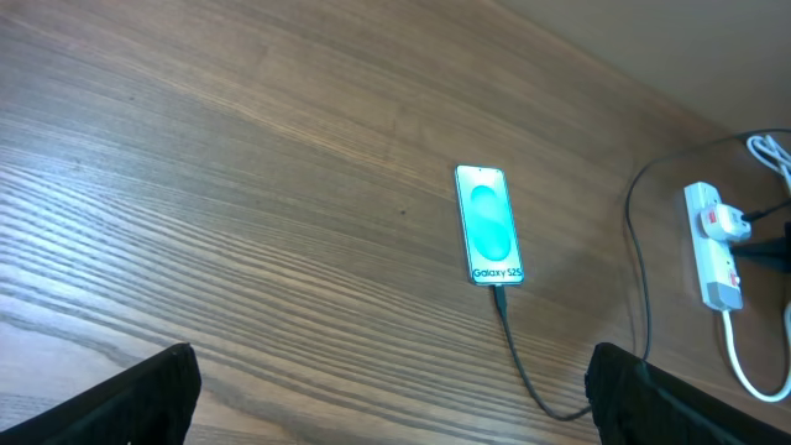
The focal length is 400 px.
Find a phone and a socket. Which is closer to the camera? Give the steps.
Phone: pixel (485, 203), depth ≈ 47.9 cm
Socket: pixel (721, 291), depth ≈ 57.0 cm
Compare the depths: 47.9 < 57.0
Closer: phone
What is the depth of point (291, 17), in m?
0.466
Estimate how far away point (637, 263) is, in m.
0.555
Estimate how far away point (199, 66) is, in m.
0.401
